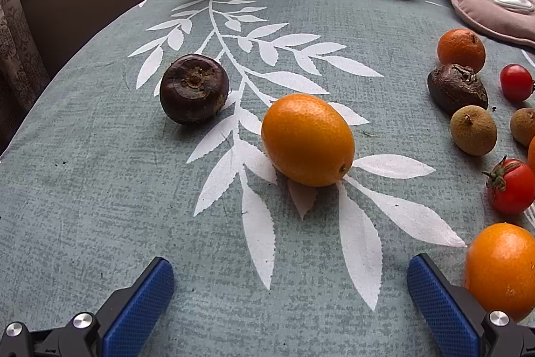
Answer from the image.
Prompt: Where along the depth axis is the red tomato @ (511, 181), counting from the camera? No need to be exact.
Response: 10 cm.

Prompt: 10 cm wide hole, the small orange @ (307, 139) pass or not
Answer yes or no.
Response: Yes.

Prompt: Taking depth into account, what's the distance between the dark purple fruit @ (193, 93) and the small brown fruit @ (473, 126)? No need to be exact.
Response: 15 cm.

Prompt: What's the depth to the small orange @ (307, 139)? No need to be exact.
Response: 11 cm.

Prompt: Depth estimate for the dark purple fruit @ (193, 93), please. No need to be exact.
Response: 15 cm.

